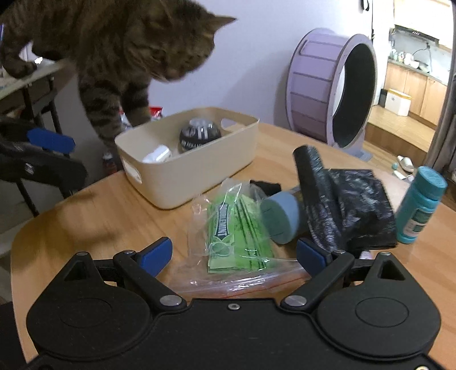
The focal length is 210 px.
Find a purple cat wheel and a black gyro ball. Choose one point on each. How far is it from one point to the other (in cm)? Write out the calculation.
Purple cat wheel: pixel (333, 88), depth ≈ 84.2 cm
Black gyro ball: pixel (199, 137), depth ≈ 32.6 cm
Gap in the image plane ≈ 65.7 cm
Depth gap = 84.2 − 32.6 = 51.6 cm
Distance = √(gap in the image plane² + depth gap²) = √(65.7² + 51.6²) = 83.5 cm
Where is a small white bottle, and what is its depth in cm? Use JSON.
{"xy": [158, 154], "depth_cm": 30.5}
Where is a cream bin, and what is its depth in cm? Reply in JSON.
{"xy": [182, 179], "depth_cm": 23.2}
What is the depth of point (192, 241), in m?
0.22
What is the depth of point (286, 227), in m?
0.19
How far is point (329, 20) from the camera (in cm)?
107.9
